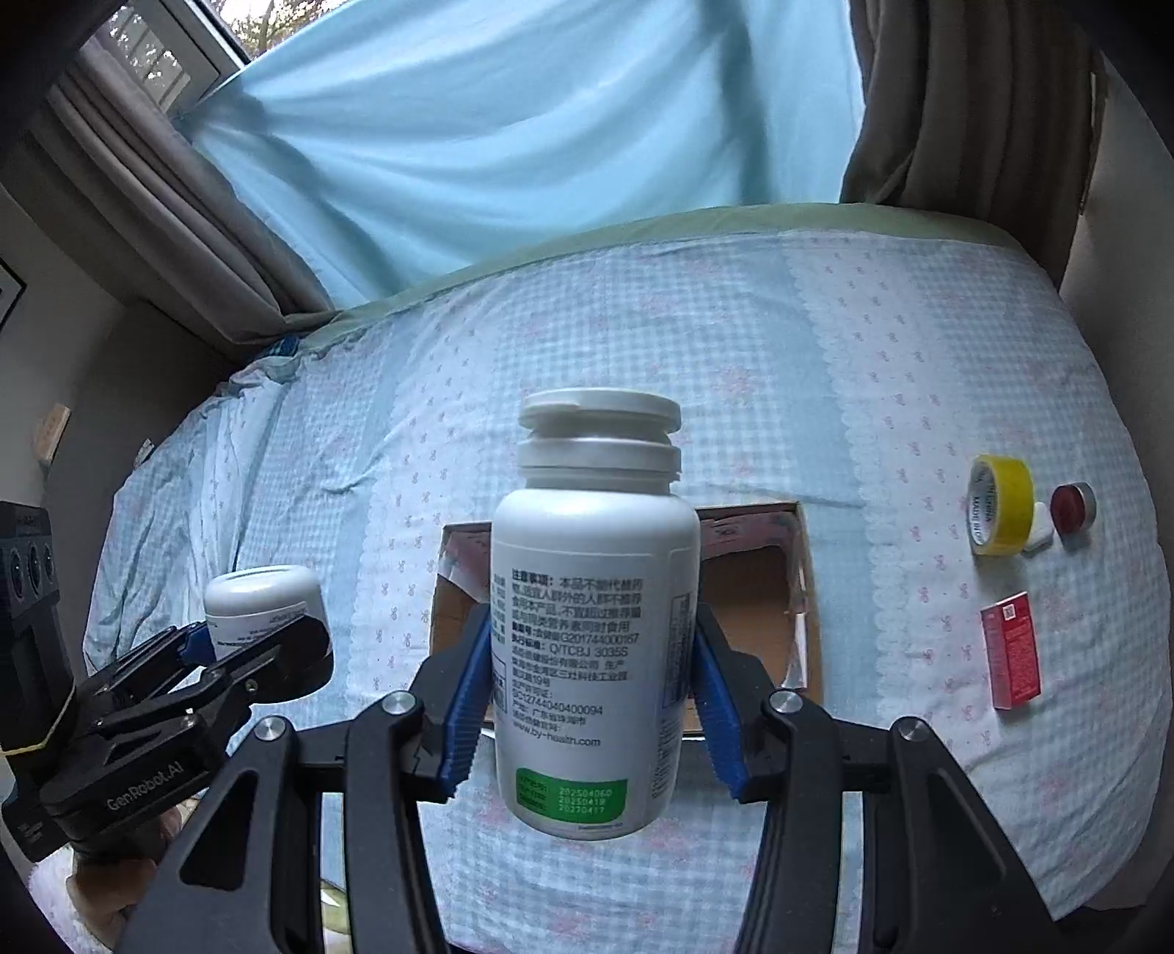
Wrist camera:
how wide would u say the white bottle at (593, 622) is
approximately 4.3 cm
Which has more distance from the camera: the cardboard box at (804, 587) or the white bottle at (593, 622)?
the cardboard box
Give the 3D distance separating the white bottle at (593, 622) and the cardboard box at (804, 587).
approximately 26.4 cm
